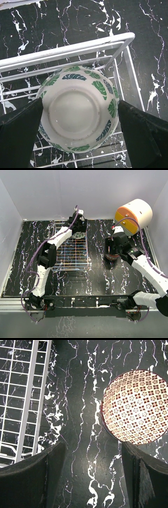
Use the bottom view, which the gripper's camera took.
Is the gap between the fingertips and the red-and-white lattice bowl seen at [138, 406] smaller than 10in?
yep
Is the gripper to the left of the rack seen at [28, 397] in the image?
nope
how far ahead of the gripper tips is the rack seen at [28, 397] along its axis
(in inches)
Estimated 4.8in.
